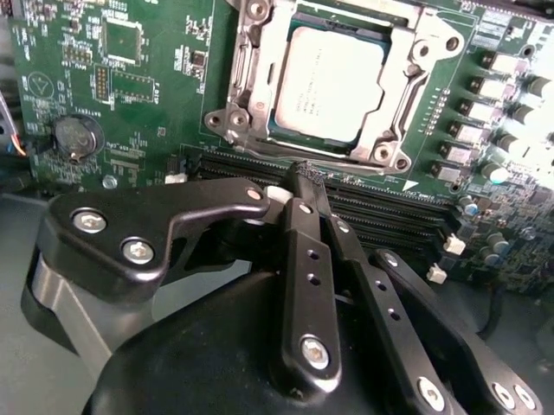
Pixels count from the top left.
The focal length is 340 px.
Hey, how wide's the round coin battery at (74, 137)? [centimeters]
2.4 cm.

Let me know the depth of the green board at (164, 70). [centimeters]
15.6 cm.

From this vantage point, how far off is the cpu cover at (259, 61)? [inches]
5.7 in.

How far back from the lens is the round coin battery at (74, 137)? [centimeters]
16.8 cm.

